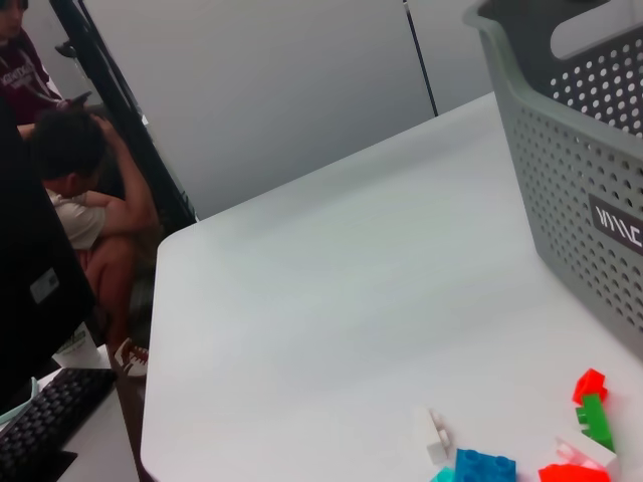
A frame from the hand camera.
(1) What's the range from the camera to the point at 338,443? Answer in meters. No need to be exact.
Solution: 0.39 m
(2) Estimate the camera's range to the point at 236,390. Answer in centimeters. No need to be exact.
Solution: 48 cm
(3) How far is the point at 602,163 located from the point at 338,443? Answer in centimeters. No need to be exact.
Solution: 23 cm
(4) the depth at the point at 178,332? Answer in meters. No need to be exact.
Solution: 0.58 m
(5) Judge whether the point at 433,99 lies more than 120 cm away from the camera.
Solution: no
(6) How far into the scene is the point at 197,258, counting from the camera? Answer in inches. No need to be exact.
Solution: 28 in
